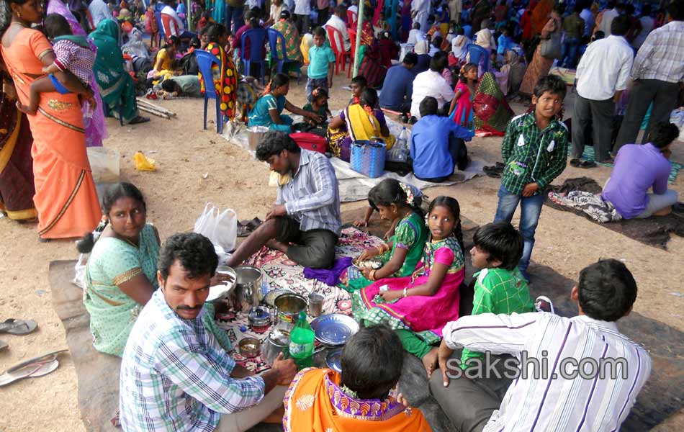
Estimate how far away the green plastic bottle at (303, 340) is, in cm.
261.9
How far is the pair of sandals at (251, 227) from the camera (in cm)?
440.2
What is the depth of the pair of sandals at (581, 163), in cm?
652.7
